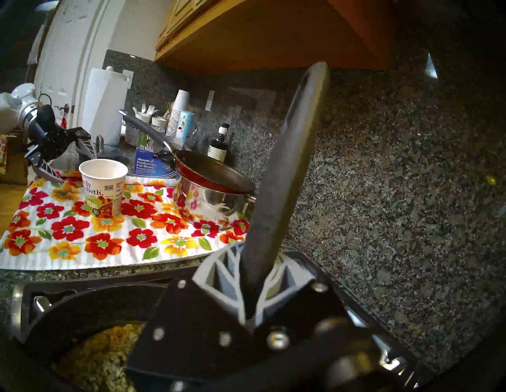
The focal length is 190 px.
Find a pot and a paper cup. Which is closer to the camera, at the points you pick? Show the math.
Pot: pixel (222, 210), depth ≈ 41.8 cm
Paper cup: pixel (95, 181), depth ≈ 30.8 cm
Comparison: 30.8 < 41.8
Closer to the camera: paper cup
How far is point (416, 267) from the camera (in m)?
0.293
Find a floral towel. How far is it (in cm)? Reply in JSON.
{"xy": [155, 240], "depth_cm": 34.8}
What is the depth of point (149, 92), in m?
1.214
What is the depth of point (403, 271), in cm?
31.1
